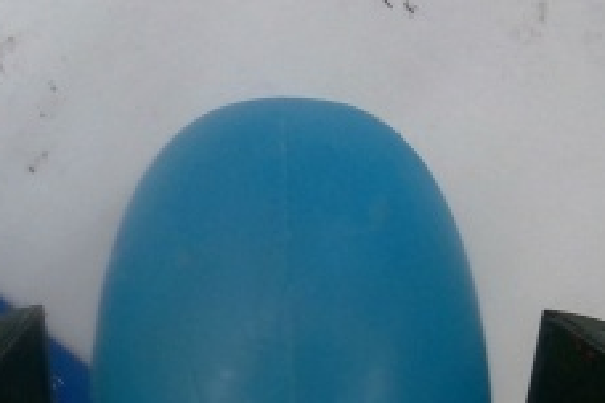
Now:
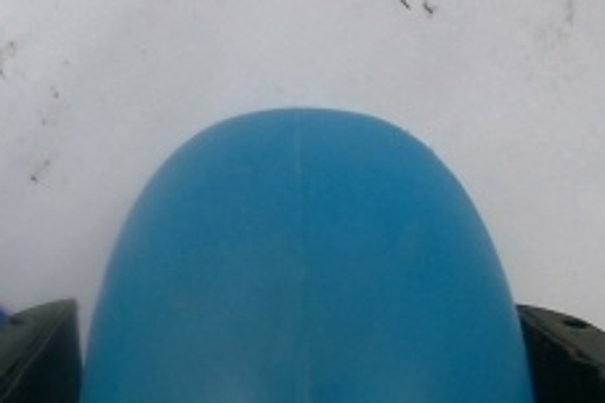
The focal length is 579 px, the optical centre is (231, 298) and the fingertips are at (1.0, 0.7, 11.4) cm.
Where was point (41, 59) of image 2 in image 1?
[39, 54]
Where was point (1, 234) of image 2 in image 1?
[0, 223]
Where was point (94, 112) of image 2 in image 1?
[90, 105]
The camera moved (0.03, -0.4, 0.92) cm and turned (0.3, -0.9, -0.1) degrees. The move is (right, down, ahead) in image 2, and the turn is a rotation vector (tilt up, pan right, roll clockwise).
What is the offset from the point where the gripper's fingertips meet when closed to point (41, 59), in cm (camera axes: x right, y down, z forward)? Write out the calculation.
Match in image 1: (39, 54)
Lens distortion: small
With the camera's turn undone = (39, 54) rotated by (-0.3, 0.9, 0.1) degrees = (50, 58)
Disparity in x = 50 − 41 = 9 px, too small to triangulate
Depth ≈ 19.8 cm
Right of the camera ≈ -6.6 cm
Down from the camera ≈ -8.3 cm
Offset = (right, down, depth) − fingertips = (-6.6, -8.3, 19.8) − (1.0, 0.7, 11.4) = (-7.6, -9.0, 8.4) cm
Would closing now pinch that exact spot? no
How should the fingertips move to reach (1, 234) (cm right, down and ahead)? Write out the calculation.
Match in image 1: (0, 223)
Lens distortion: small
With the camera's turn undone = (0, 223) rotated by (-0.3, 0.9, 0.1) degrees = (11, 226)
Disparity in x = 11 − 1 = 10 px
Pixels from centre = 11 − 231 = -220 px
Depth = (focal length × move right − pixels from centre × move ahead) ÷ disparity = (579 × 0.03 − (-220) × 0.92) ÷ 10 = (17.37 − (-202.4)) ÷ 10 = 219.77 ÷ 10 = 22.0 cm
Right of the camera = (x − centre x) × depth ÷ focal length = (1 − 231) × 22.0 ÷ 579 = -8.7 cm
Down from the camera = (y − centre y) × depth ÷ focal length = (234 − 298) × 22.0 ÷ 579 = -2.4 cm
Offset = (right, down, depth) − fingertips = (-8.7, -2.4, 22.0) − (1.0, 0.7, 11.4) = (-9.7, -3.1, 10.6) cm
Would closing now pinch that exact spot? no
